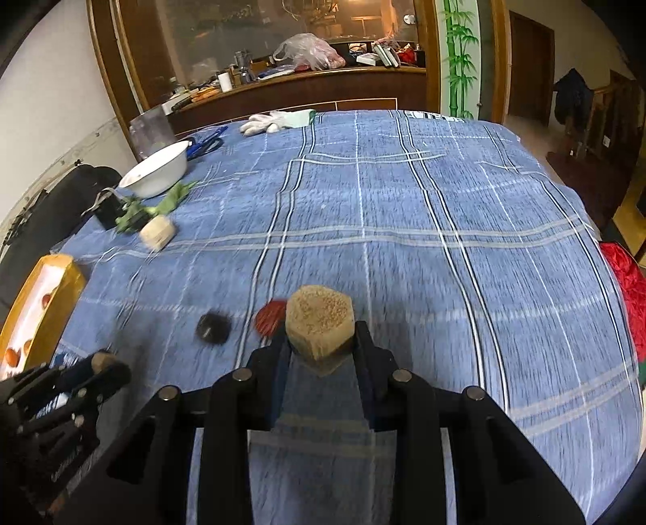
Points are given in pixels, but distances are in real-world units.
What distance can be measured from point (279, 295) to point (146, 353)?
0.117 m

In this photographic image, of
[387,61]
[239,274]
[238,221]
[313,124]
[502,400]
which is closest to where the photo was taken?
[502,400]

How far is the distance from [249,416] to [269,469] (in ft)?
0.223

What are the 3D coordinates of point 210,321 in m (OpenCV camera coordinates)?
(-0.070, 0.035, 0.145)

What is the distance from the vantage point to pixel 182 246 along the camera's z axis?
0.222 metres

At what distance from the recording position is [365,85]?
57.5 cm

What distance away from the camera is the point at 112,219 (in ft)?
0.952

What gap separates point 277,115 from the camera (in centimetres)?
41.7

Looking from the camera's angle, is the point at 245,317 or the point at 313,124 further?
the point at 313,124

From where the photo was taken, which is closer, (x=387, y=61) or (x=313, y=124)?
(x=313, y=124)

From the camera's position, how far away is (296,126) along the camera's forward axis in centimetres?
37.8

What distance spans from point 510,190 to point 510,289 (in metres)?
0.126

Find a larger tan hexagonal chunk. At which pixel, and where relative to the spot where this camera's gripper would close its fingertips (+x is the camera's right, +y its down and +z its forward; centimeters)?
[320,329], offset (-0.1, -1.3, -4.0)

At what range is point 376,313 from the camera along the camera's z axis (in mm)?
148

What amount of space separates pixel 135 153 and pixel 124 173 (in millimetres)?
187

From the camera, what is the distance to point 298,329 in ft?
0.295

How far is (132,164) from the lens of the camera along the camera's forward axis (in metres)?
1.063

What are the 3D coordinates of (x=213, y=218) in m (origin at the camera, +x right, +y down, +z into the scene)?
(-0.113, -0.051, 0.243)
